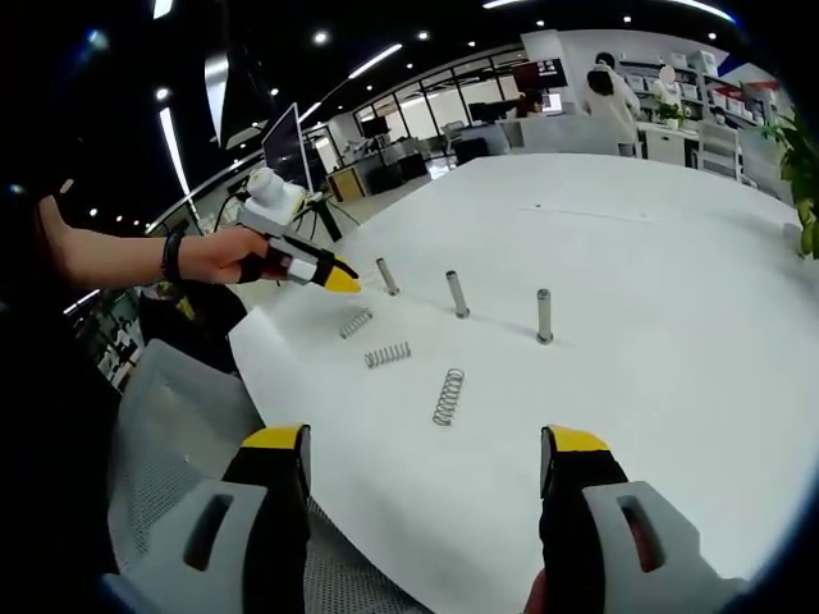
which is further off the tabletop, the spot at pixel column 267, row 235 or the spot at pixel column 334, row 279 It's the spot at pixel column 267, row 235.
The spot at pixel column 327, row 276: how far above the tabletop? It's 8.1 centimetres up.
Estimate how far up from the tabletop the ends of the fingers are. The tips are 8.4 centimetres up.
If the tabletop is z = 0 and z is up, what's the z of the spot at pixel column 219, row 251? Its height is 18.7 centimetres.
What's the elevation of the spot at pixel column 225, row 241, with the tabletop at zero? Its height is 19.2 centimetres.
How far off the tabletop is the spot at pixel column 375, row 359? It's 0.0 centimetres up.
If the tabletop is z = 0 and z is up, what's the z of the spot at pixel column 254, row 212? It's 20.0 centimetres up.
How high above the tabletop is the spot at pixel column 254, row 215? It's 19.7 centimetres up.
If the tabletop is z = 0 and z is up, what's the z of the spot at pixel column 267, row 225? Its height is 17.8 centimetres.
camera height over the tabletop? It's 20.5 centimetres up.
